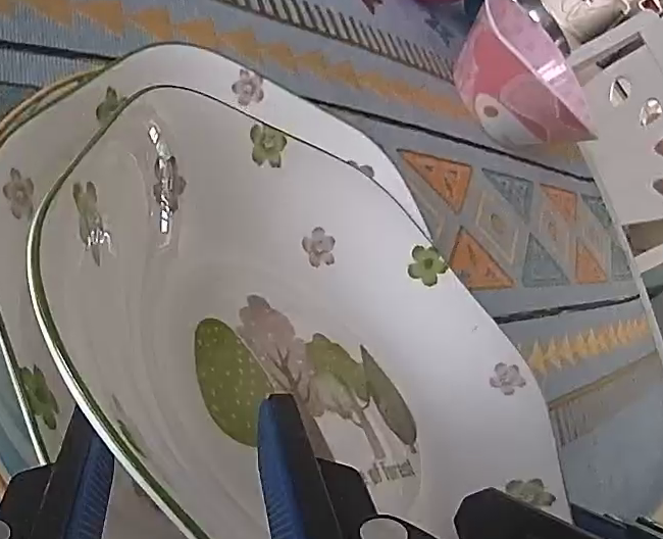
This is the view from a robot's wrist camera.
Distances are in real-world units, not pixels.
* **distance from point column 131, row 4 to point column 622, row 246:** 55 centimeters
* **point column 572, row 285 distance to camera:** 47 centimeters
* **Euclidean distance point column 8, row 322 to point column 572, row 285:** 44 centimeters
